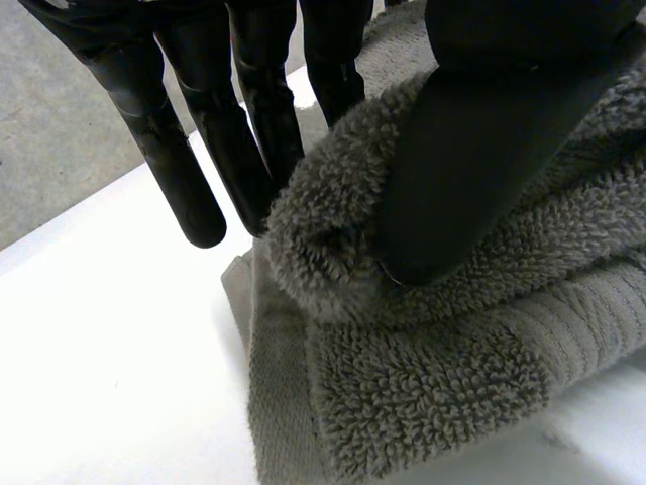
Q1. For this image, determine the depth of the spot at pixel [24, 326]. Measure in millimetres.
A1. Roughly 310 mm.

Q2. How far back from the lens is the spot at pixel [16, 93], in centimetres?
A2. Looks like 54.5 cm.

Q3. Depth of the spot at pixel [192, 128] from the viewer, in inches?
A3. The depth is 26.5 in.

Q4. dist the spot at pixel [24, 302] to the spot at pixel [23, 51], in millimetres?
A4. About 390 mm, straight-line.

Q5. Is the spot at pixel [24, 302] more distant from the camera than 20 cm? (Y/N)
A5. Y.

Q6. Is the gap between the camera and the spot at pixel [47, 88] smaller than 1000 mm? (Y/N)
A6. Y.

